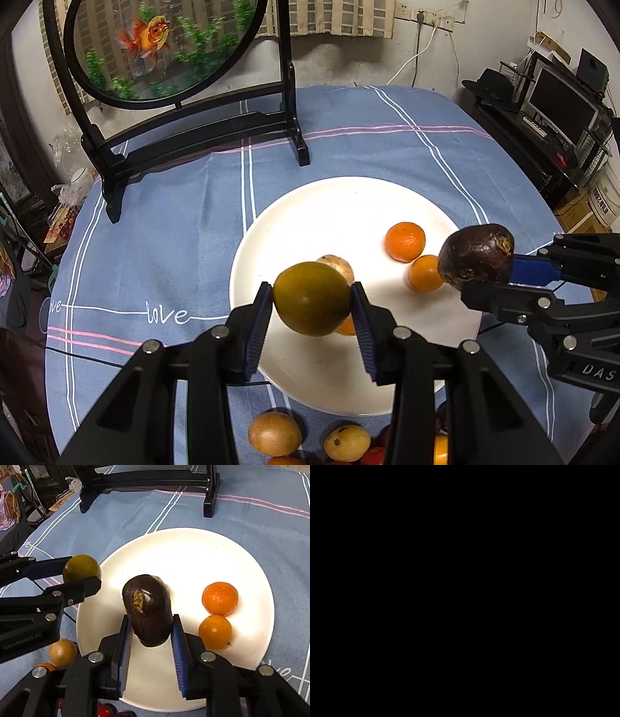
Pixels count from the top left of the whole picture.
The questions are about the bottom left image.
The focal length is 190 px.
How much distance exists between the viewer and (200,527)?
334 millimetres

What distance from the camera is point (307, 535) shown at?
241 millimetres

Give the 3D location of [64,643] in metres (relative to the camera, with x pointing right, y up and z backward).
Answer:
(-0.129, -0.078, -0.248)

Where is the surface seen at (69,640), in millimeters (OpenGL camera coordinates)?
(-126, -76, -262)

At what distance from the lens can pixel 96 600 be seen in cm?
27.9

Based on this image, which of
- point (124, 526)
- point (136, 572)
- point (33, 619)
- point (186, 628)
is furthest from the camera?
point (124, 526)

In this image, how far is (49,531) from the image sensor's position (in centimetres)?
45.0

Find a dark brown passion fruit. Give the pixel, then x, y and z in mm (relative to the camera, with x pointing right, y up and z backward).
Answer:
(147, 610), at (-4, -10, -97)

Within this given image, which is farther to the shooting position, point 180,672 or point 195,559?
point 195,559

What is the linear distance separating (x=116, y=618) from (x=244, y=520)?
0.897ft

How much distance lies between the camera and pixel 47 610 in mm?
116

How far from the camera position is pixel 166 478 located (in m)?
0.38

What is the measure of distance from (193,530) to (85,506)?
1.111 ft

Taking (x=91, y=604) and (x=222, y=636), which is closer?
(x=222, y=636)

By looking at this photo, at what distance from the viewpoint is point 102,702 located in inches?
8.49

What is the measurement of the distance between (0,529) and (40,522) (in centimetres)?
55.5

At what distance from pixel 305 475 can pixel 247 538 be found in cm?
30.7

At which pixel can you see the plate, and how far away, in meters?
(186, 554), 0.289 meters

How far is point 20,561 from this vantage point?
147 mm
